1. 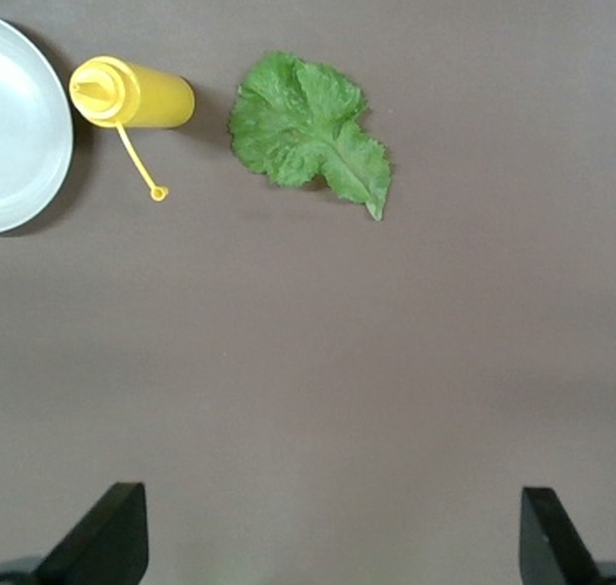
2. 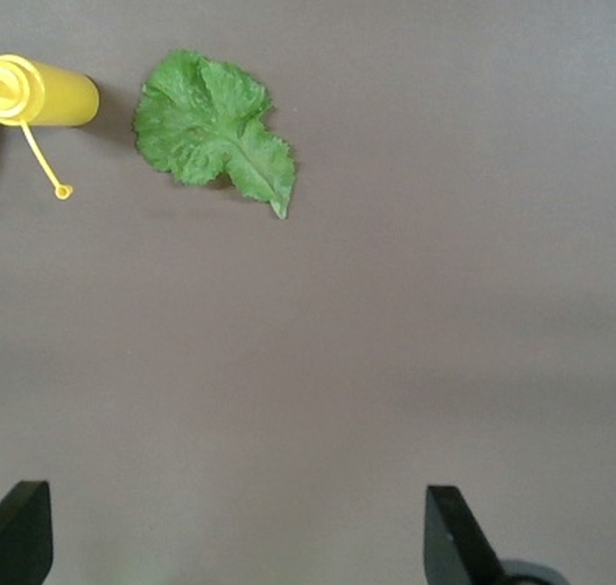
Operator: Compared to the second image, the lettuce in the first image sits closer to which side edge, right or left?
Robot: right
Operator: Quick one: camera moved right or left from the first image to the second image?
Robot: right
